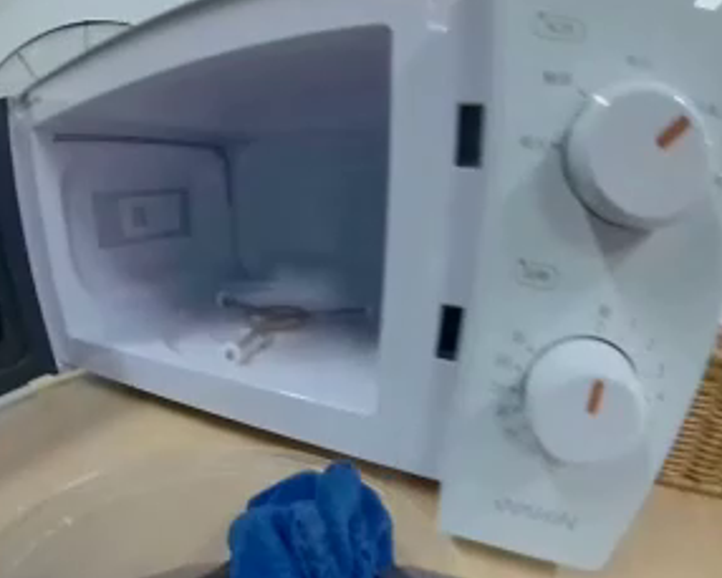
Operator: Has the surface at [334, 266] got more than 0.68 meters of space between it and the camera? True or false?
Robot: false
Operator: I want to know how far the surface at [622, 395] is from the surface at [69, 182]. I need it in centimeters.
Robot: around 38.2 centimeters
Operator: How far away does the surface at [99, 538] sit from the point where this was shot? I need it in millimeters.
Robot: around 134 millimeters
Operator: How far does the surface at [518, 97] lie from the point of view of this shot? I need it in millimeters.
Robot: around 111 millimeters
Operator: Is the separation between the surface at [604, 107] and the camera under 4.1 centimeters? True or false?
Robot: false
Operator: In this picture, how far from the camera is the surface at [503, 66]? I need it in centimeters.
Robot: around 11.0 centimeters
